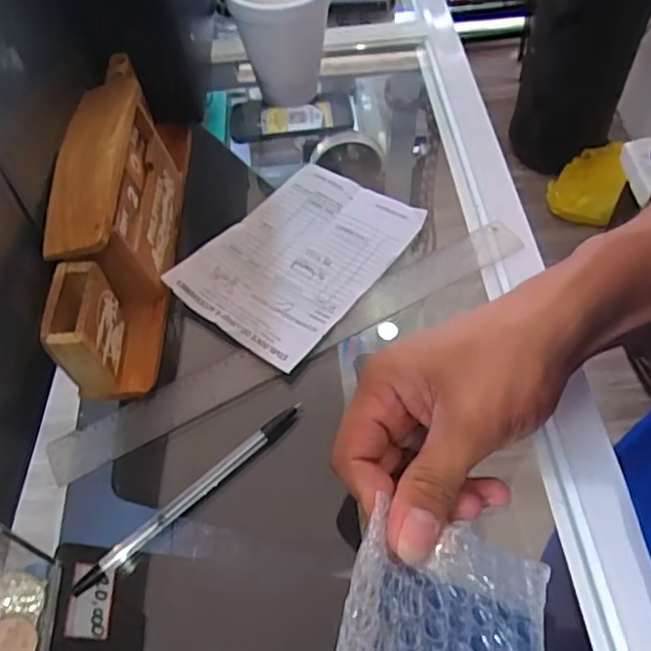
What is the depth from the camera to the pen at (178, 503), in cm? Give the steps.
Edge pixels: (71, 594), (299, 407)
Physical span across the line of sight: about 15.1 cm
Span in the image = sqrt((299 - 71)^2 + (594 - 407)^2) = 295 px
Focal length: about 620 px
Distance from the camera = focal length * physical span / span in the image = 620 * 15.1 / 295 = 31.7 cm
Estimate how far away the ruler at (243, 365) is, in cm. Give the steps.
Edge pixels: (52, 467), (518, 235)
Physical span across the line of sight: about 31.3 cm
Span in the image = sqrt((518 - 52)^2 + (467 - 235)^2) = 521 px
Distance from the camera = focal length * physical span / span in the image = 620 * 31.3 / 521 = 37.2 cm
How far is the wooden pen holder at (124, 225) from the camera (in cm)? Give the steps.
Edge pixels: (126, 55), (80, 394)
Physical span across the line of sight: about 21.3 cm
Span in the image = sqrt((126 - 80)^2 + (394 - 55)^2) = 342 px
Distance from the camera = focal length * physical span / span in the image = 620 * 21.3 / 342 = 38.6 cm
